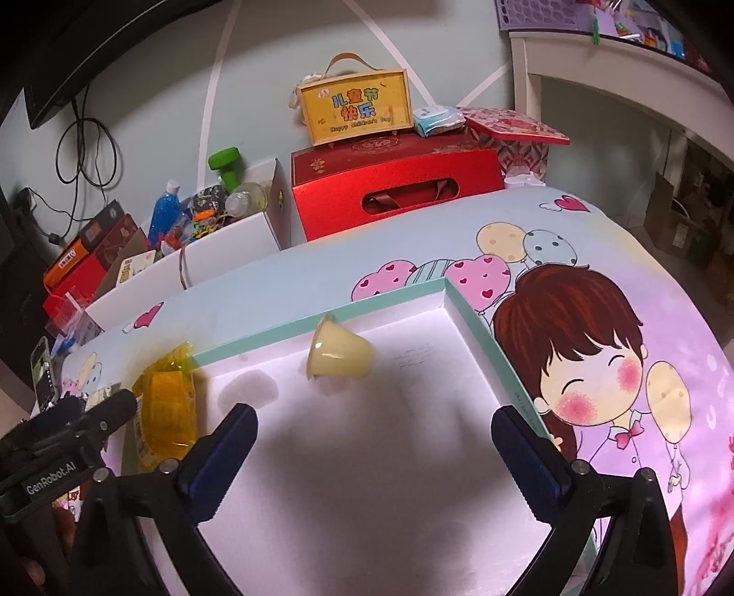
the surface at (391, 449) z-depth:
6.4 in
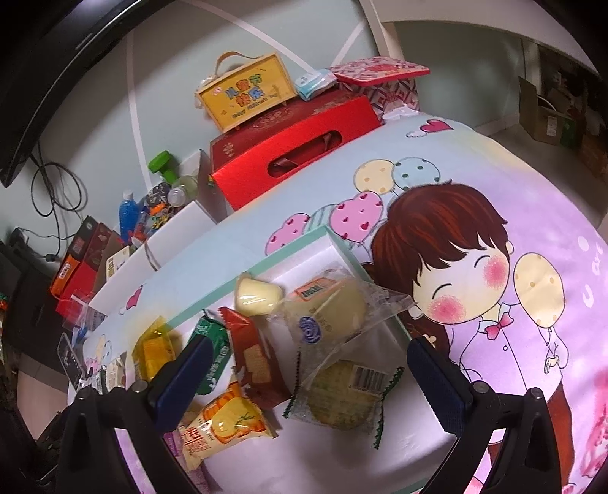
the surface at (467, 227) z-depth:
7.1 in
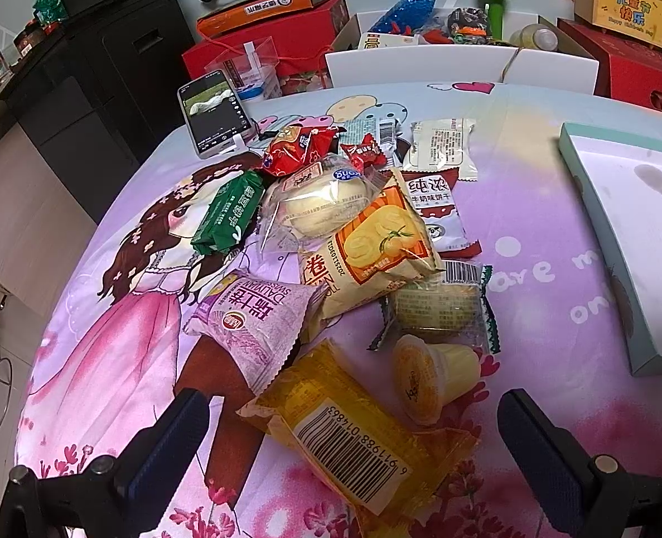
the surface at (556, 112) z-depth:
12.1 in
